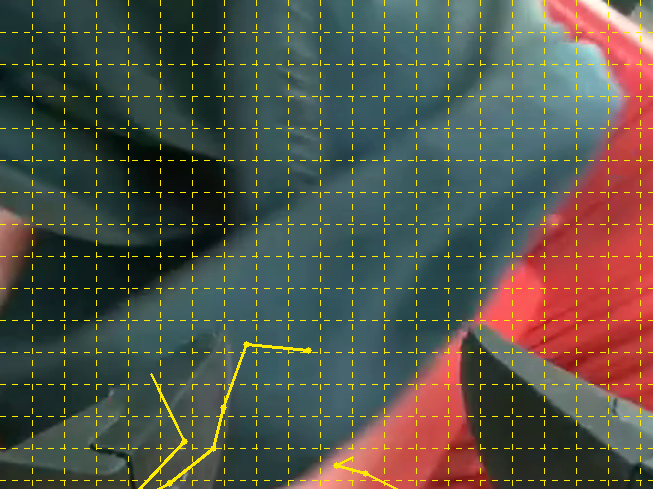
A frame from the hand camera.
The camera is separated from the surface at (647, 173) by 15 inches.
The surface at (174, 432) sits 3 inches from the camera.
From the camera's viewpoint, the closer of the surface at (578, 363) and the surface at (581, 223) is the surface at (578, 363).
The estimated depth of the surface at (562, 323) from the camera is 15 inches.
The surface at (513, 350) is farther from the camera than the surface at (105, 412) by 1 inch.
